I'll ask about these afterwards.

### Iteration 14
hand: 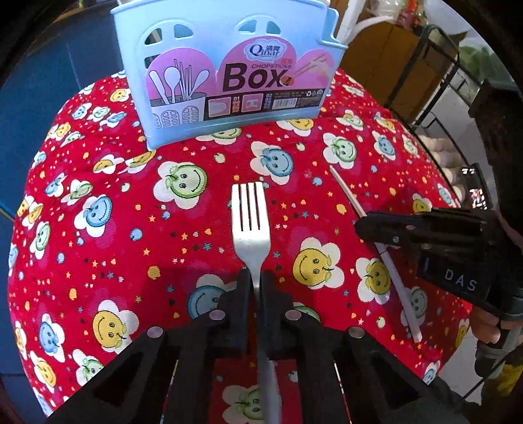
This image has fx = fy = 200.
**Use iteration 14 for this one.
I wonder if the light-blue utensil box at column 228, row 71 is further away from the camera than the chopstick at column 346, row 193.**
no


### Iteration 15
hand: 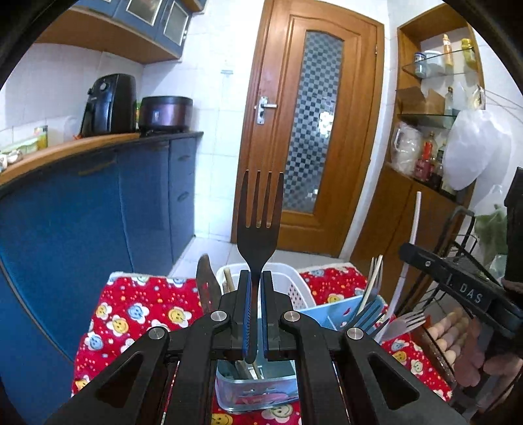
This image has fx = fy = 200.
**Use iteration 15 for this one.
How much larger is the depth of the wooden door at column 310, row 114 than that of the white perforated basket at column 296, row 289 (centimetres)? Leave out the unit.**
79.3


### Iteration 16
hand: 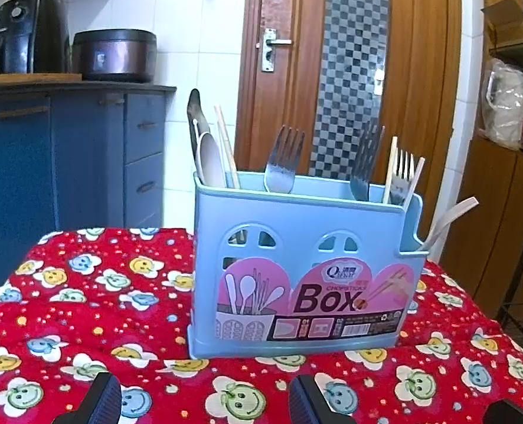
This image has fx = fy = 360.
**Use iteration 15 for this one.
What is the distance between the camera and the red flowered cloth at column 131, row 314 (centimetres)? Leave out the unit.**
26.7

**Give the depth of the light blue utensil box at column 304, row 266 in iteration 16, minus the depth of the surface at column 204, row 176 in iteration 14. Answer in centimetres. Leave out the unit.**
10.8

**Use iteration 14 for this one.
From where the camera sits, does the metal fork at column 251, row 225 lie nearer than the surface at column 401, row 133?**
yes

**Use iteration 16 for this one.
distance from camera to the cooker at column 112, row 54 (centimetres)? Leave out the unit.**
109.4

